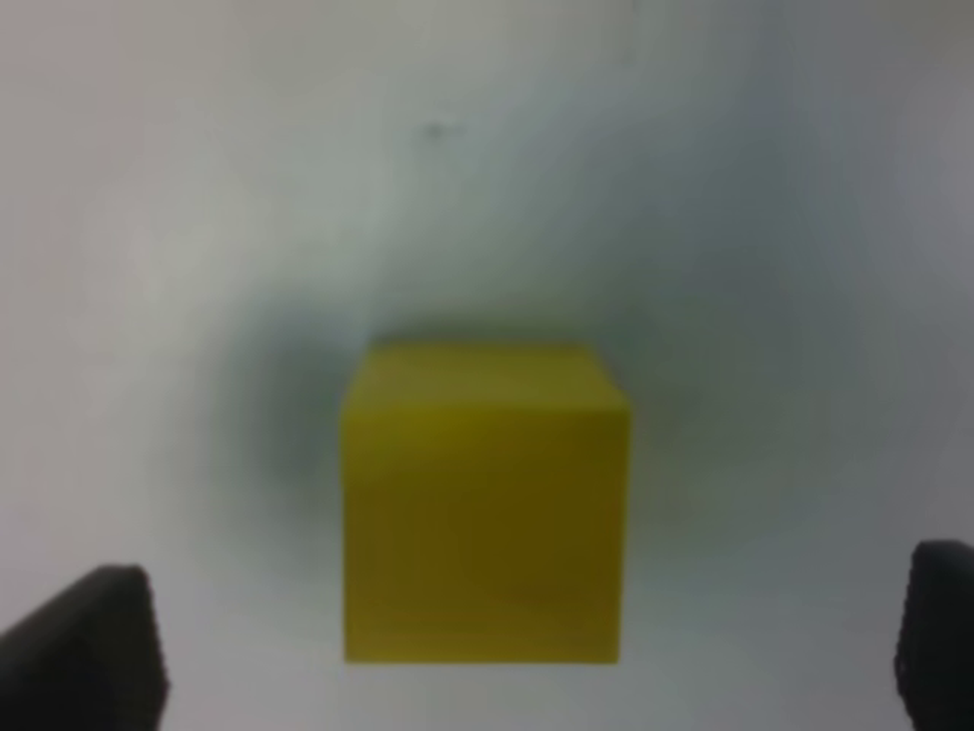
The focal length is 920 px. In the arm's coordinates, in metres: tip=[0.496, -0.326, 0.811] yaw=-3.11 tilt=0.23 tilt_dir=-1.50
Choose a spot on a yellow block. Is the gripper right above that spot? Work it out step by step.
Yellow block: at (484, 450)
Going straight down, the gripper lands at: (505, 567)
Gap right in the image ≈ -0.003 m
Gap up in the image ≈ 0.017 m
Image right, in the arm's axes = (cos(yaw), sin(yaw)) = (cos(-3.11), sin(-3.11)) = (-1.000, -0.032)
Image up, in the arm's axes = (-sin(yaw), cos(yaw)) = (0.032, -1.000)
Move = gap right · image right + gap up · image up = -0.003 · (-1.000, -0.032) + 0.017 · (0.032, -1.000) = (0.004, -0.017) m
Target = tip + move = (0.496, -0.326) + (0.004, -0.017) = (0.500, -0.343) m
Distance to move = √(0.004² + (-0.017)²) = 0.017 m
Lined up (within 0.02 m)? 0.017 < 0.02, so yes
